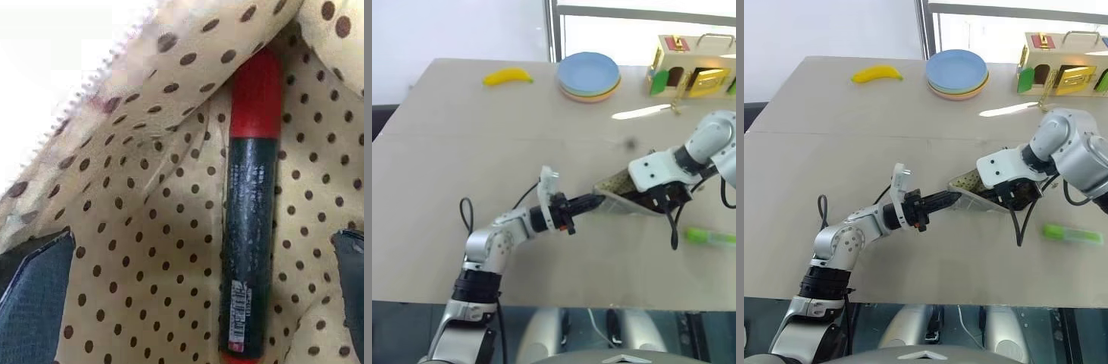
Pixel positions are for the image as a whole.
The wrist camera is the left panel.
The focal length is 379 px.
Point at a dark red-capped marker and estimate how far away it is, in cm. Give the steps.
Location: (248, 214)
Edge pixels: (226, 206), (273, 209)
Size in the image = √((273 - 226)² + (209 - 206)²) = 47 px
True size ≈ 1.6 cm
Depth = focal length × true size / size in the image = 379 × 1.6 / 47 = 12.9 cm
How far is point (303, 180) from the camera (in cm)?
12.6
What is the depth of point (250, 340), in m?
0.134
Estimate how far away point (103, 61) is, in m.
0.065
